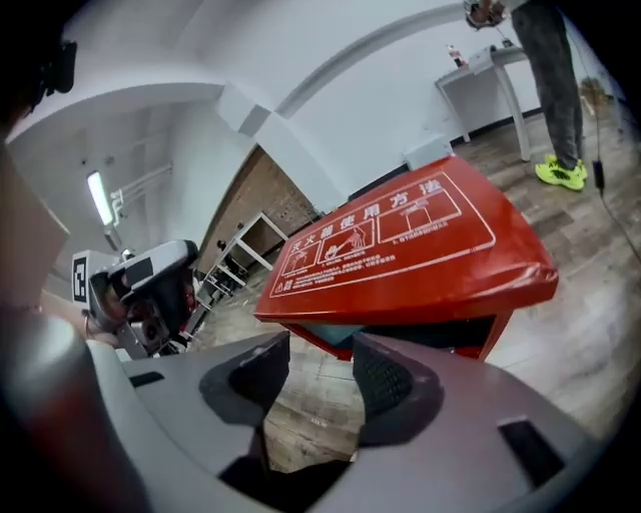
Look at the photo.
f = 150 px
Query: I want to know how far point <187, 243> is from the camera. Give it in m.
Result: 0.134
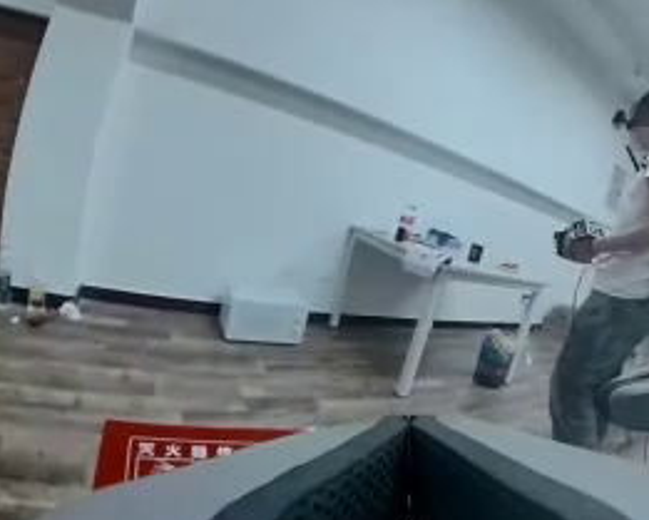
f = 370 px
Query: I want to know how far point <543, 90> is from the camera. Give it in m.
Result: 2.792
